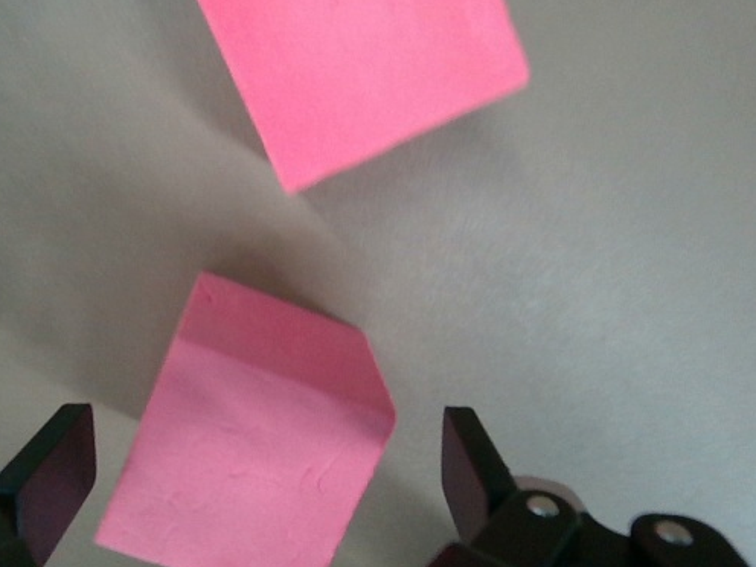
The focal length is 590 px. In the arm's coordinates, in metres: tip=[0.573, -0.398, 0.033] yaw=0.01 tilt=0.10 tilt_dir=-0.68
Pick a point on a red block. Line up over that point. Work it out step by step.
Red block: pixel (256, 456)
Where the gripper would land: (268, 440)
Gap right in the image ≈ -0.003 m
Gap up in the image ≈ 0.006 m (measured parallel to the ground, though from here the point appears below the landing spot)
Image right, in the arm's axes = (cos(yaw), sin(yaw)) = (cos(0.01), sin(0.01)) = (1.000, 0.010)
Image up, in the arm's axes = (-sin(yaw), cos(yaw)) = (-0.010, 1.000)
Move = gap right × image right + gap up × image up = -0.003 × (1.000, 0.010) + 0.006 × (-0.010, 1.000) = (-0.003, 0.006) m
Goal = tip + move = (0.573, -0.398) + (-0.003, 0.006) = (0.570, -0.392) m
Distance to move = √((-0.003)² + 0.006²) = 0.007 m
Lined up to begin with (within 0.02 m)? 0.007 < 0.02, so yes
